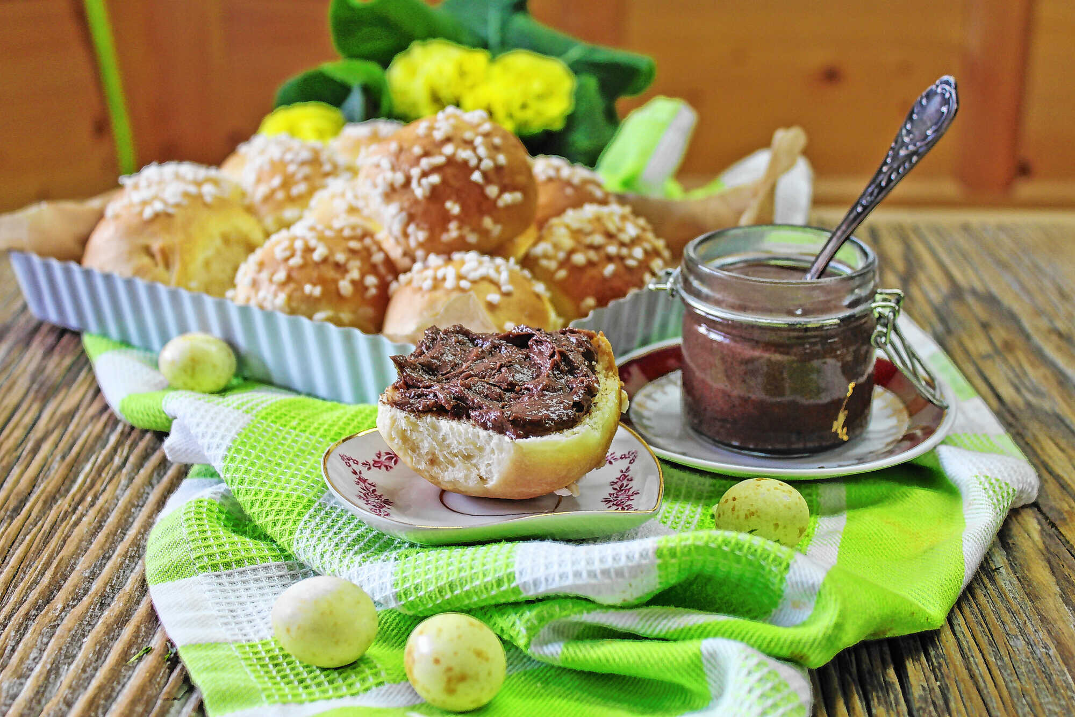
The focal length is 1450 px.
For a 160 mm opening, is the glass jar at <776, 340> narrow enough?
Yep.

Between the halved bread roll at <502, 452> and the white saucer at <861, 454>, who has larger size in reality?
white saucer

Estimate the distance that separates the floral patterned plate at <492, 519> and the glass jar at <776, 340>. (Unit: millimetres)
132

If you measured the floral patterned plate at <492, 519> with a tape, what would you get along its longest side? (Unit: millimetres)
120

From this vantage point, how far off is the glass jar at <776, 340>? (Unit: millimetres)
556

